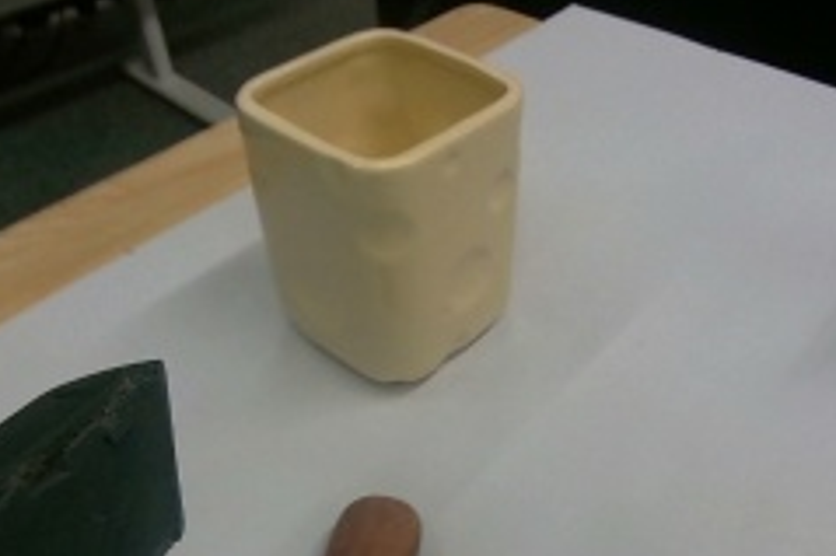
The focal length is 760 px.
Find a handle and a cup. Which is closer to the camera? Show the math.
Handle: pixel (379, 529), depth ≈ 25.4 cm
Cup: pixel (379, 120), depth ≈ 31.8 cm
Comparison: 25.4 < 31.8
Closer: handle
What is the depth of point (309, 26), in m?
1.98
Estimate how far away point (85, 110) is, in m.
1.71
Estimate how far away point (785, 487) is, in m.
0.29
